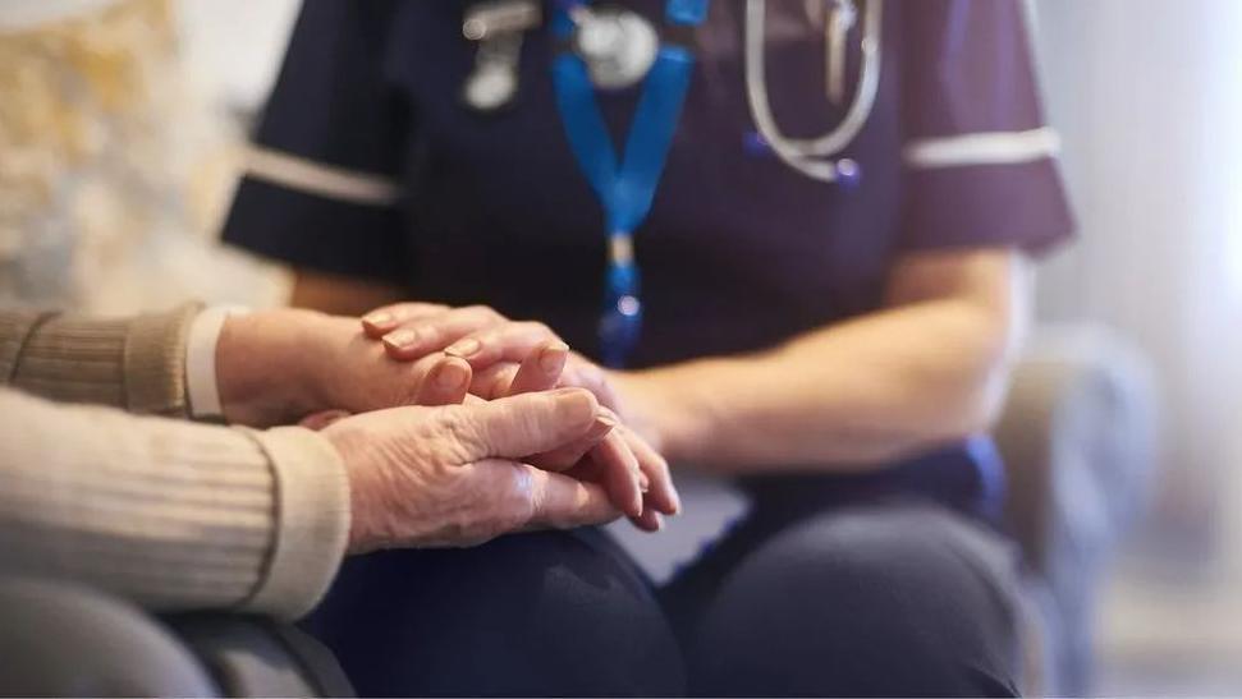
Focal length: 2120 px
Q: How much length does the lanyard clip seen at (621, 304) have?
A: ~9 centimetres
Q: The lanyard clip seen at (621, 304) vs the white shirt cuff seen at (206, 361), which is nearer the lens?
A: the white shirt cuff
